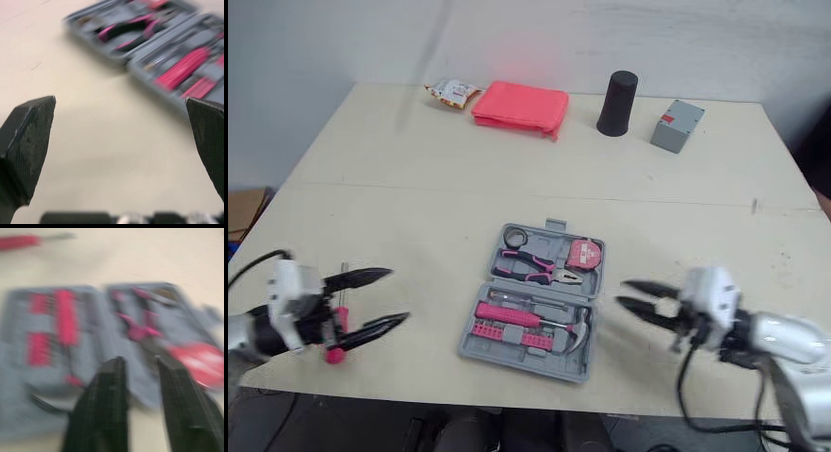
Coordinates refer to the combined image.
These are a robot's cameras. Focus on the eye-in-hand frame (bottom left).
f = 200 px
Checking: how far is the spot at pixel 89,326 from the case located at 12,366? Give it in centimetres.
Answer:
8.9
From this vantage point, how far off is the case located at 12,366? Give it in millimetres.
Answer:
193
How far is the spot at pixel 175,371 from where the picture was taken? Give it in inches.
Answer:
2.9
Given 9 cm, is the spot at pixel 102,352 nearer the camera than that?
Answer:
no
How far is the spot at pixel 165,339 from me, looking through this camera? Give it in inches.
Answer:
9.0
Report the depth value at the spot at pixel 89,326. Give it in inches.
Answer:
9.3
